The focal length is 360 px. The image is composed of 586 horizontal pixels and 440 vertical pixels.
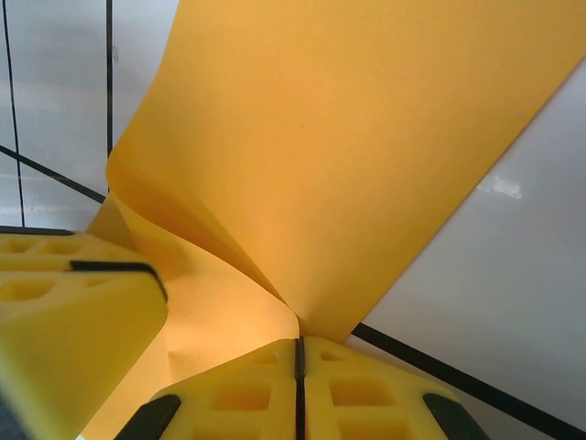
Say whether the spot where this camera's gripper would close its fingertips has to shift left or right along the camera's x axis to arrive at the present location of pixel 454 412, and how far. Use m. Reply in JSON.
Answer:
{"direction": "right", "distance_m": 0.024}

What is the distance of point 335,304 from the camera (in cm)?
8.8

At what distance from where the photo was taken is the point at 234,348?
0.367 ft

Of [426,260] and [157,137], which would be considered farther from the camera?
[157,137]

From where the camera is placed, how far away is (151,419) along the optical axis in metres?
0.057

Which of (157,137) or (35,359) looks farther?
(157,137)

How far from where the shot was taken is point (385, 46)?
7.0 centimetres

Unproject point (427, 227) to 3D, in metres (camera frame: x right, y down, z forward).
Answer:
(0.027, 0.001, 0.071)

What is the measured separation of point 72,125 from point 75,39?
0.034 m

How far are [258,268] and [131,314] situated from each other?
34mm

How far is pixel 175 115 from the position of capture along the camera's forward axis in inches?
4.36

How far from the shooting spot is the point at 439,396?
6.2 cm

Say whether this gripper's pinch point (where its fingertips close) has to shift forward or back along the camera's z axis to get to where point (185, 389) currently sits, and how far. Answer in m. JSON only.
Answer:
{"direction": "back", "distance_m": 0.027}

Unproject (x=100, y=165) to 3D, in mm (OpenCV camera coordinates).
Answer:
(-78, -24, 145)

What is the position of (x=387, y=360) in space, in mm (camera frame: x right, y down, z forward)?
(22, 31, 82)

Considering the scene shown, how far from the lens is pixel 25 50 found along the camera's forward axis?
6.71 inches

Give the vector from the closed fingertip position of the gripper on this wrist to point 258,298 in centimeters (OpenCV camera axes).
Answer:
(-1.2, -1.3, 0.9)

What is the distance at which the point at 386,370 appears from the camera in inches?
2.80

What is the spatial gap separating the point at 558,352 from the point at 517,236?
0.82 inches

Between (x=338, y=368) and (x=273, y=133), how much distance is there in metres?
0.056

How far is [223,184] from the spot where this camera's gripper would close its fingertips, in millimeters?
51

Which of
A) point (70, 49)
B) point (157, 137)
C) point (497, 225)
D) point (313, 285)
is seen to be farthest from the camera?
point (70, 49)

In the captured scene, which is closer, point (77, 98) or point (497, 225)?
point (497, 225)

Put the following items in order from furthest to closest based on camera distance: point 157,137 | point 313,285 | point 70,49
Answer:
point 70,49, point 157,137, point 313,285

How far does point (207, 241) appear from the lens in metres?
0.111

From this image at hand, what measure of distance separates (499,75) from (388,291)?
0.046 meters
